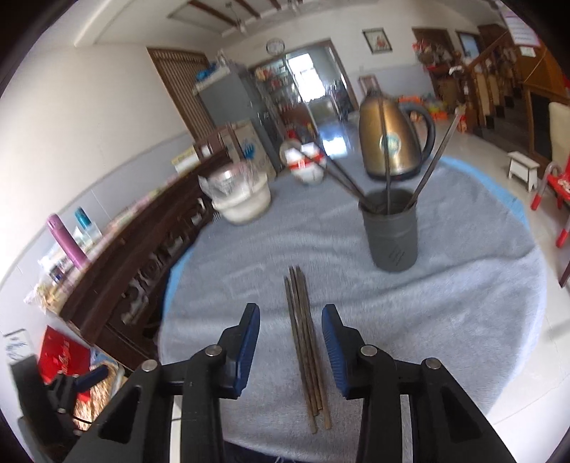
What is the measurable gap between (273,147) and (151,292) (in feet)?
8.955

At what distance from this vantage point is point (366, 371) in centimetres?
6.9

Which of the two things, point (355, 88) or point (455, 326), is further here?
point (355, 88)

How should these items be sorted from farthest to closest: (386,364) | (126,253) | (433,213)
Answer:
1. (126,253)
2. (433,213)
3. (386,364)

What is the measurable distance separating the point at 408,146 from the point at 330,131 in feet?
13.841

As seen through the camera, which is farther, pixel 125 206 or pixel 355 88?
pixel 355 88

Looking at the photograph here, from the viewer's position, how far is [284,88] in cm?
358.6

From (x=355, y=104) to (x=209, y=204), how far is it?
169.98 inches

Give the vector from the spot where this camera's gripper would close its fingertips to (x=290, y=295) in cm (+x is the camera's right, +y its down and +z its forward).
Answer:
(0.2, 3.3, 21.1)

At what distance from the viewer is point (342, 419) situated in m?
0.172

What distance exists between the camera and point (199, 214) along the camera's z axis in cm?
75.0

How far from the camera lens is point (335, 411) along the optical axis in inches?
7.16

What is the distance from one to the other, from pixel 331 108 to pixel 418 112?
454.0cm

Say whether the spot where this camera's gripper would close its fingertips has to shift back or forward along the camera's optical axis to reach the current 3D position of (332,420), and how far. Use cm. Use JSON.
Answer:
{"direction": "forward", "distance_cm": 4.5}

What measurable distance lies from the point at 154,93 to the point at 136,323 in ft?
8.166

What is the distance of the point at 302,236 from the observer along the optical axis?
1.484ft

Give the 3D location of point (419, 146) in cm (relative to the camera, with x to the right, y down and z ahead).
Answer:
(32.8, -26.4, 43.3)

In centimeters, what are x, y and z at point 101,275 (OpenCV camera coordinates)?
(-43.6, 5.7, 37.0)

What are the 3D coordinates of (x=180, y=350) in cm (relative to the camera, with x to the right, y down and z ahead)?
(-19.0, 17.6, 32.5)

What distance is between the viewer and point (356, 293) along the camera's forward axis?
29.4cm

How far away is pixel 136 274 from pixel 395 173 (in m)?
0.698

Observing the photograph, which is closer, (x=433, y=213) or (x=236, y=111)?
(x=433, y=213)

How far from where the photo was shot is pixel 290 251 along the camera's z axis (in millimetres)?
431

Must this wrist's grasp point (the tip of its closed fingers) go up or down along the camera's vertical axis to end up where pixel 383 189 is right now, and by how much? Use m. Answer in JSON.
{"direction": "up", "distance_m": 0.125}

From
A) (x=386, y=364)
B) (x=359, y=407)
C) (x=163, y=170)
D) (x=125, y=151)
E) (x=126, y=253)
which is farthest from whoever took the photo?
(x=163, y=170)

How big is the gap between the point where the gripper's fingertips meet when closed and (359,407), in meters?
0.151

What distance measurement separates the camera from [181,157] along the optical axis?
1660mm
